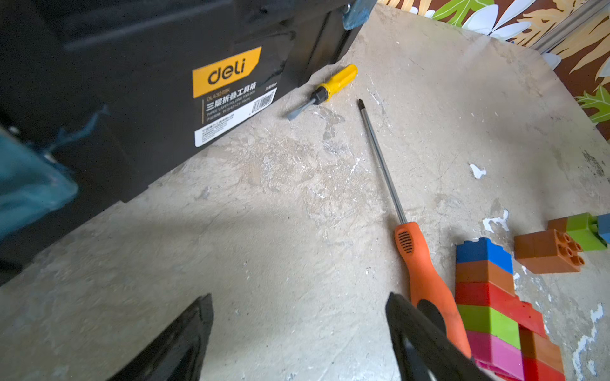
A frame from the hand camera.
If the yellow-handled screwdriver near (344, 77) and the pink lego brick near (496, 356) traded places, would the yellow-handled screwdriver near (344, 77) end up to the right or left of the pink lego brick near (496, 356)? Return JSON.
Answer:
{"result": "right"}
Between the pink lego brick near (496, 356) and the yellow-handled screwdriver near (344, 77), which would min() with key set to pixel x return, the yellow-handled screwdriver near (344, 77) or the pink lego brick near (496, 356)? Return JSON.
Answer:
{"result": "the yellow-handled screwdriver"}
Of right or left, which half of the picture lacks the part of the black toolbox near (181, 66)? Return JSON.
Answer:
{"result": "right"}
If I push the black toolbox near (181, 66) from its right side, will it move away from the centre or toward the centre of the photo? Return JSON.
Answer:
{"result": "away from the centre"}
